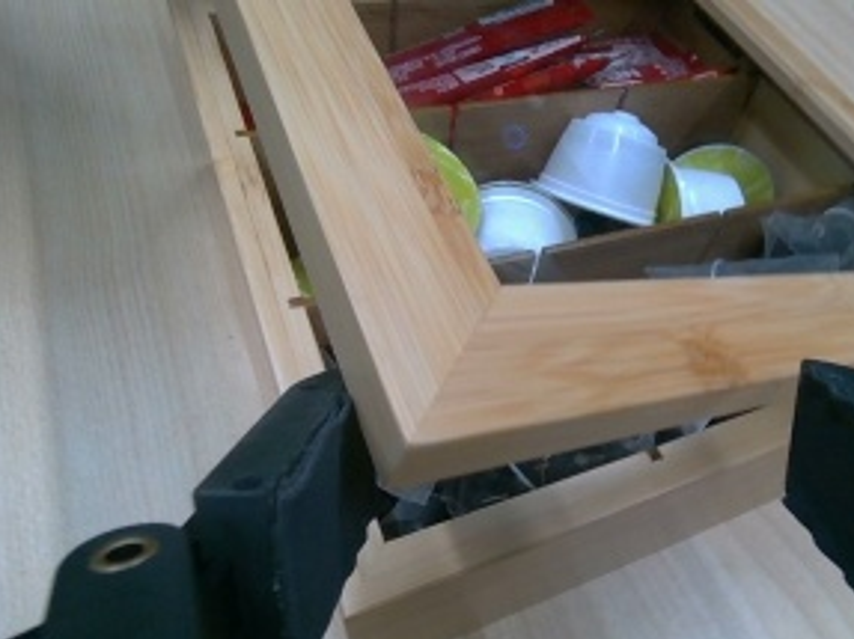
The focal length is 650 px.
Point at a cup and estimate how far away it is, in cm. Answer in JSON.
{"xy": [608, 159], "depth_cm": 22.7}
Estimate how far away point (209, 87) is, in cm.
20.4
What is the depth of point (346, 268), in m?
0.09
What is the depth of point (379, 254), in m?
0.10
